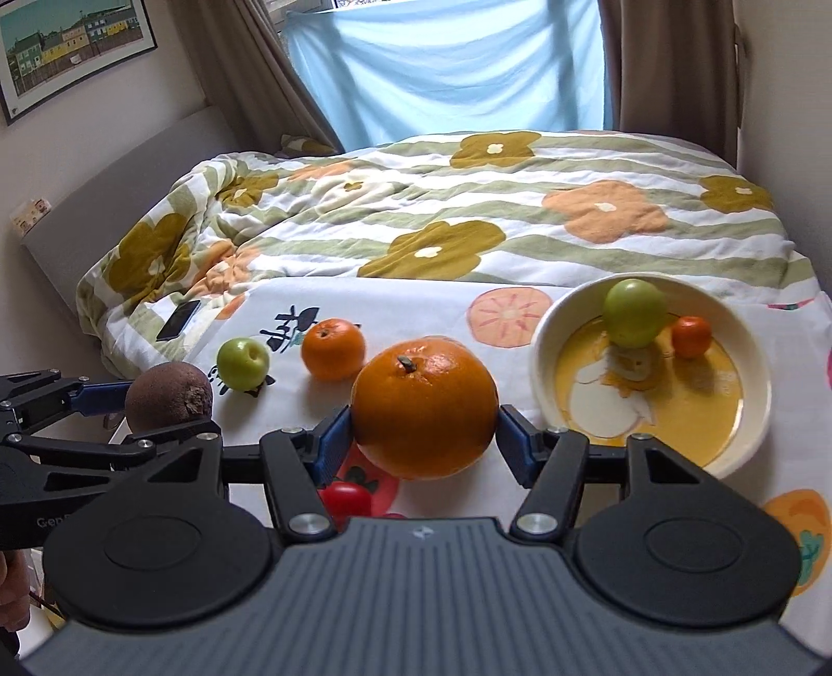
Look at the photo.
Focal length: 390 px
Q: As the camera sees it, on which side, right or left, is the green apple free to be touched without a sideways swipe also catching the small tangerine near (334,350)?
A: right
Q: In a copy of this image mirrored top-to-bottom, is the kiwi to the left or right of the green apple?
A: left
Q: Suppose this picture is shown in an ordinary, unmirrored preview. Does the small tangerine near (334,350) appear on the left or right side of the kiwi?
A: right
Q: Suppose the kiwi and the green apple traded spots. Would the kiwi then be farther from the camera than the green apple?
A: yes
